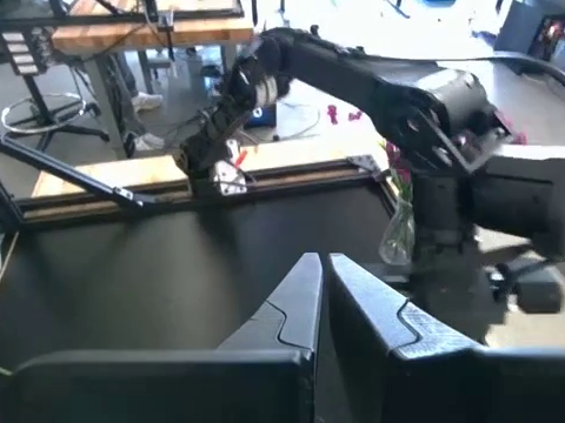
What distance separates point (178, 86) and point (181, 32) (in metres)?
1.222

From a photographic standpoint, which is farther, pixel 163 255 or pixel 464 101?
pixel 163 255

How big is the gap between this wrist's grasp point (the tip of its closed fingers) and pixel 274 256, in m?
0.587

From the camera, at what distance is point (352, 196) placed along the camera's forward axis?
805 mm

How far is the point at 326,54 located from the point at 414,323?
348 mm

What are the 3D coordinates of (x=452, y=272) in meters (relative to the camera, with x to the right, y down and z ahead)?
(0.147, 0.052, 0.325)

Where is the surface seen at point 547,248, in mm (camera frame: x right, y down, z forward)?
(189, 26, 263)

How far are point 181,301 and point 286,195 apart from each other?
0.308 meters

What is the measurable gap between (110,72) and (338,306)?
73.88 inches

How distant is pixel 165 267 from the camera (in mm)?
677

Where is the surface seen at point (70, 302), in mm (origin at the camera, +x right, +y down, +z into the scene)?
(-344, 148, 628)

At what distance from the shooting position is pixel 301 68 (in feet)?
1.294

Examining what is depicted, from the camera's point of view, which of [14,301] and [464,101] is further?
[14,301]

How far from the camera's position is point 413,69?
1.065 feet

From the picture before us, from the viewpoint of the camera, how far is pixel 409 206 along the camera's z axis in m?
0.586

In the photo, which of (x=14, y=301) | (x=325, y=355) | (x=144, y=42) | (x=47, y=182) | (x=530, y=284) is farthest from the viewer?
(x=144, y=42)

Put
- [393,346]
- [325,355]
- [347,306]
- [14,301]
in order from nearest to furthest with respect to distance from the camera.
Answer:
[393,346]
[347,306]
[325,355]
[14,301]

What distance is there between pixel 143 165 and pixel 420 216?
712 millimetres

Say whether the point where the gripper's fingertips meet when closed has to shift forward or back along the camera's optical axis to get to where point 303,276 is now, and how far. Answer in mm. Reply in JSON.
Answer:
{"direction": "back", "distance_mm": 22}

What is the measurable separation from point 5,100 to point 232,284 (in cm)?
294.2

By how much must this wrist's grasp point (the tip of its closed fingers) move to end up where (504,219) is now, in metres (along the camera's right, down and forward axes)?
(0.154, -0.012, 0.173)

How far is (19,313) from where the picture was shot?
2.013ft

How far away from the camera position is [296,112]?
8.694 ft

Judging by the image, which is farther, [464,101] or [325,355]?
[325,355]

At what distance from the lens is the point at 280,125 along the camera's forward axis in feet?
8.309

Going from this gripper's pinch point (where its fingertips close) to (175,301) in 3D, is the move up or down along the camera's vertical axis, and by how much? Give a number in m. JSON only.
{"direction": "down", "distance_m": 0.129}

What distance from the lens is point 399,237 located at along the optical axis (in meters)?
0.659
